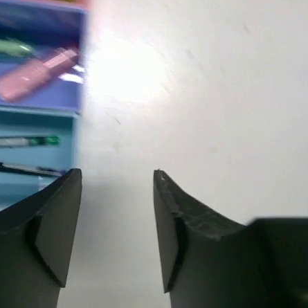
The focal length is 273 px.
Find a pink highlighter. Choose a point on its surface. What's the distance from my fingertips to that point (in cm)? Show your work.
Where the fingertips would meet: pixel (116, 175), depth ≈ 14.9 cm
Pink highlighter: pixel (34, 79), depth ≈ 24.5 cm
Ahead = object depth − fingertip depth = 24.5 − 14.9 = 9.6 cm
Right of the fingertips ≈ -7.7 cm
Down from the fingertips ≈ -7.5 cm
Distance = √(ahead² + right² + down²) = √(9.6² + (-7.7)² + (-7.5)²) = 14.4 cm
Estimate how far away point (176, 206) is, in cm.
9.2
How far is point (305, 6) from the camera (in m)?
0.30
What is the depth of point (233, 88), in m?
0.29
